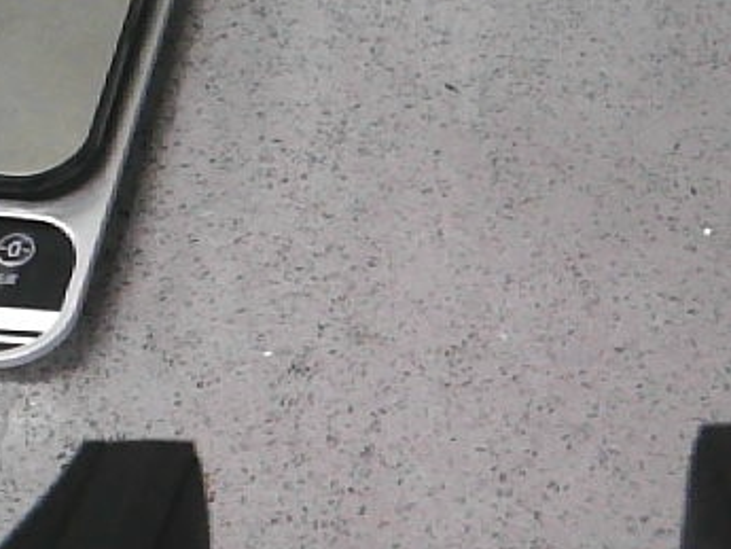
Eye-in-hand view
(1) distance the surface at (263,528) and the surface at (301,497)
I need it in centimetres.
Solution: 1.4 cm
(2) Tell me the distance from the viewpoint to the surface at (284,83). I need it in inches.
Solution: 15.9 in
